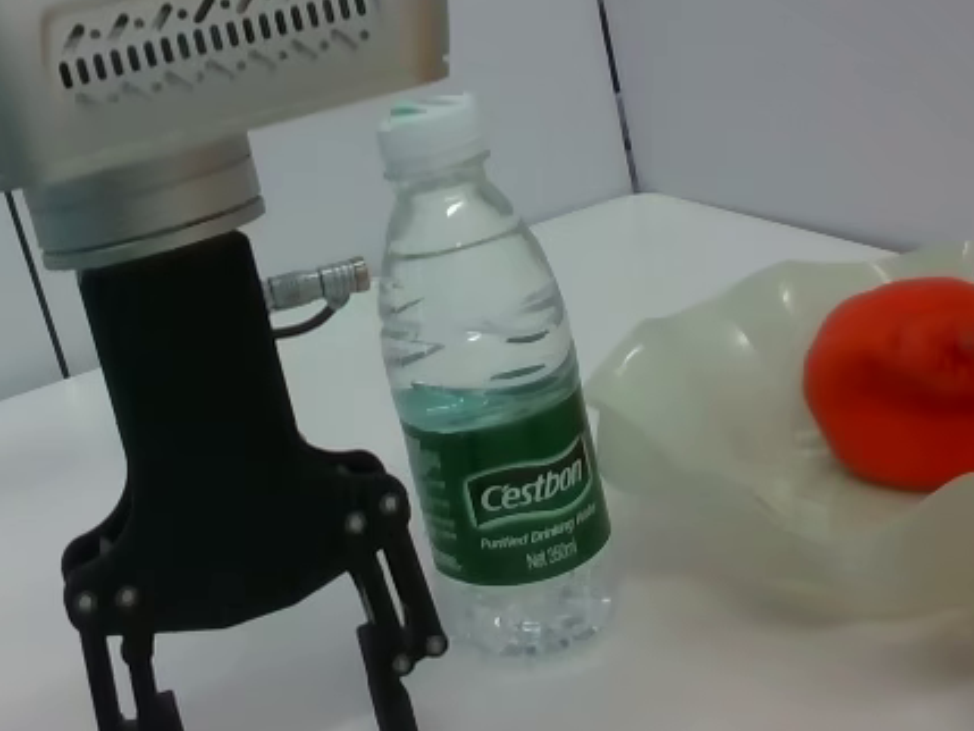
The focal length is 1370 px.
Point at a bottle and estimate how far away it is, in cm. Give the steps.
Pixel: (493, 377)
Edges: (420, 103), (548, 649)
Size in the image = sqrt((548 - 420)**2 + (649 - 103)**2) = 561 px
Actual size ~ 17.9 cm
Depth = focal length * actual size / size in the image = 1370 * 17.9 / 561 = 43.7 cm
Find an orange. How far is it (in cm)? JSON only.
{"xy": [931, 377], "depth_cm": 45.6}
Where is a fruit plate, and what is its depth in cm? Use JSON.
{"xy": [775, 468], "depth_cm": 51.3}
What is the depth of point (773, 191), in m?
0.813
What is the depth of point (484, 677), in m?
0.442
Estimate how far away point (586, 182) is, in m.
0.948
